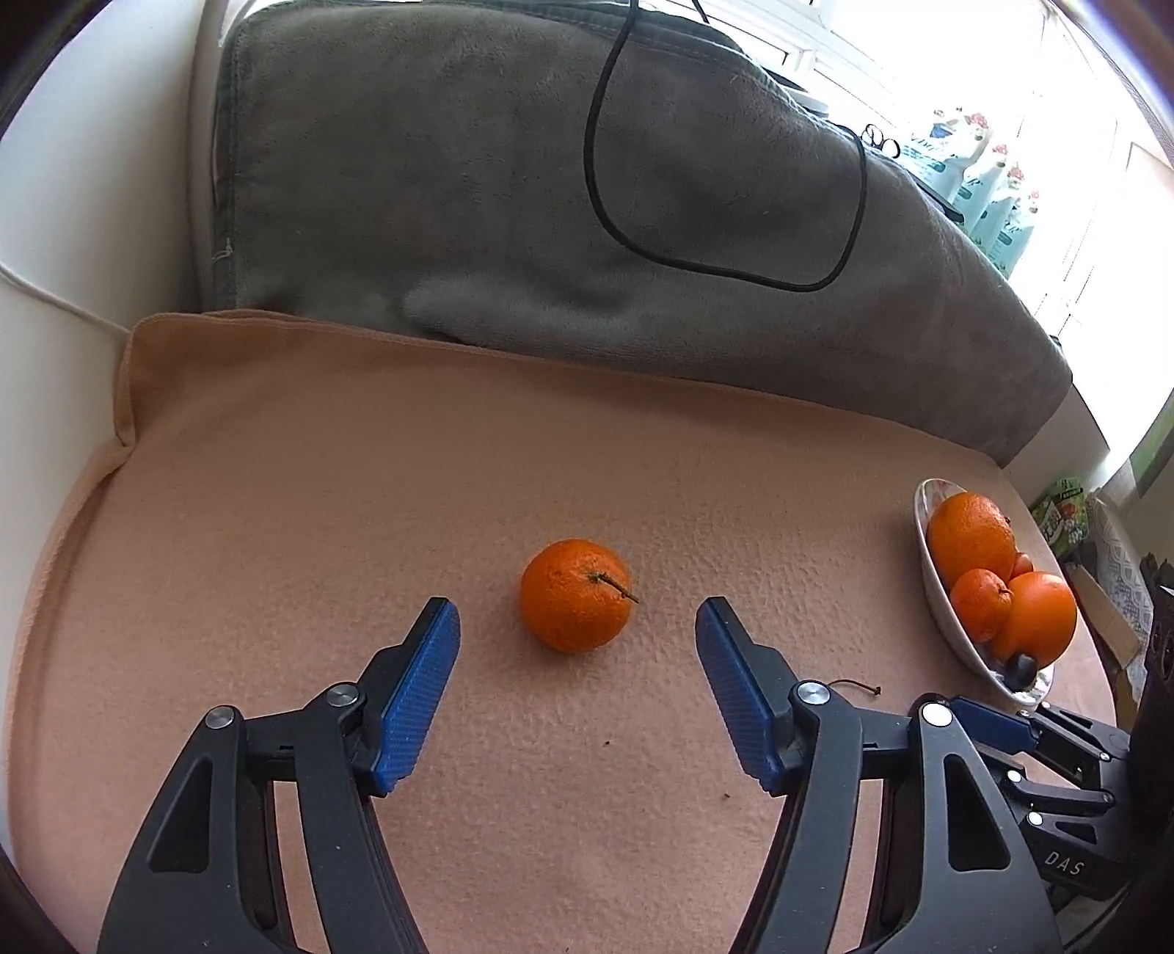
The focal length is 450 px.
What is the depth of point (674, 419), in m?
0.244
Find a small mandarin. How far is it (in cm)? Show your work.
Position in the image: (577, 595)
Edge pixels: (533, 635), (618, 557)
Apparent span = √((618 − 533)² + (635 − 557)²) = 115 px
Actual span ≈ 3.7 cm
Distance from the camera = focal length × actual span / apparent span = 450 × 3.7 / 115 = 14.5 cm
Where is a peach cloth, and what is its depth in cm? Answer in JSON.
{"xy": [366, 478], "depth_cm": 16.9}
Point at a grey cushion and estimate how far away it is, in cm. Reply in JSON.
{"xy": [513, 205], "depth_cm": 17.8}
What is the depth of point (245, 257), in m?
0.162
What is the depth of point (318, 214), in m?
0.165
